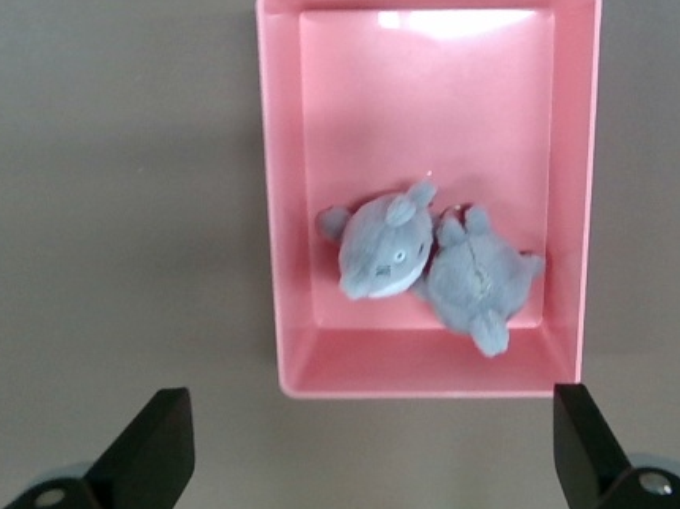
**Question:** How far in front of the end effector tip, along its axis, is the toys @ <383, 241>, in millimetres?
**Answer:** about 317 millimetres

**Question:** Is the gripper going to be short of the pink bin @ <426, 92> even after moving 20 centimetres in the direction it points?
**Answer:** yes

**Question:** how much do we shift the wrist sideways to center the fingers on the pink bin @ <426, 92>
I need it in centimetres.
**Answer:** right 2.6 centimetres

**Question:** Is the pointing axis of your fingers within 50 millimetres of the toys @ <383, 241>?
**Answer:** yes

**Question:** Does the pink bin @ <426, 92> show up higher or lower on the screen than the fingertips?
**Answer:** higher

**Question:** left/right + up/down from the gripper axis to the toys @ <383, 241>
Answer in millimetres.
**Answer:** left 9 millimetres and down 30 millimetres

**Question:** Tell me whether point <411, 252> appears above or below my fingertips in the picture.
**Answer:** above

